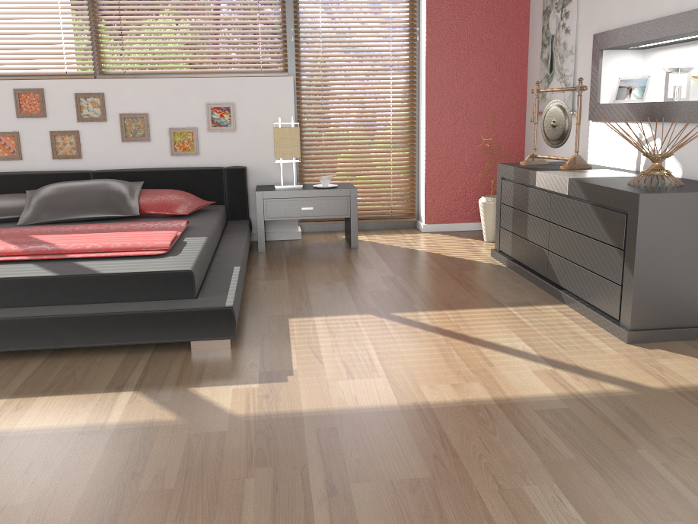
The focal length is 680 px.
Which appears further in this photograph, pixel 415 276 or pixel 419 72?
pixel 419 72

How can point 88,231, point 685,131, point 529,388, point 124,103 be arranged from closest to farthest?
point 529,388, point 685,131, point 88,231, point 124,103

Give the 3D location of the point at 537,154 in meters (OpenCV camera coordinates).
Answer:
(1.14, -0.65, 4.09)

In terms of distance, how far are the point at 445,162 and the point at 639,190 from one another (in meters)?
2.59

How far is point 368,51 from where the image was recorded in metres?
5.18

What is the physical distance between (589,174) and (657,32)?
798mm

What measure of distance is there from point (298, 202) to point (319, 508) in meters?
3.19

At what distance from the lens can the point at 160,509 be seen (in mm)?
1645

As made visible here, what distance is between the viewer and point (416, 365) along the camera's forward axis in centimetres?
254

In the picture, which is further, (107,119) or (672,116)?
(107,119)

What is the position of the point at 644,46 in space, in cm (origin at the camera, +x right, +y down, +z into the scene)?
(168, -123, 384)

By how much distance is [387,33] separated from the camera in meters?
5.23

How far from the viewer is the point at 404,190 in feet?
17.9

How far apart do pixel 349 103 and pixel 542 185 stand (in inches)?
86.0

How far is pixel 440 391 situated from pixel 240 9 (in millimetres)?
3799

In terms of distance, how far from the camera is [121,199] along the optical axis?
420cm

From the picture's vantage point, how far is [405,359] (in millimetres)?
2609

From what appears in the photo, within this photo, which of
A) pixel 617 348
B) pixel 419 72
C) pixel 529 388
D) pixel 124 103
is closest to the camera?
pixel 529 388

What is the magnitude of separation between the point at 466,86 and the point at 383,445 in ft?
12.5

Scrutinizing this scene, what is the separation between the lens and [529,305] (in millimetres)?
3310

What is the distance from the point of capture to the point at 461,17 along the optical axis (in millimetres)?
5041

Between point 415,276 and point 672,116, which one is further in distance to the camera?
point 415,276

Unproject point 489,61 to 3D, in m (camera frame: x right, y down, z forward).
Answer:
(1.06, -1.52, 5.13)
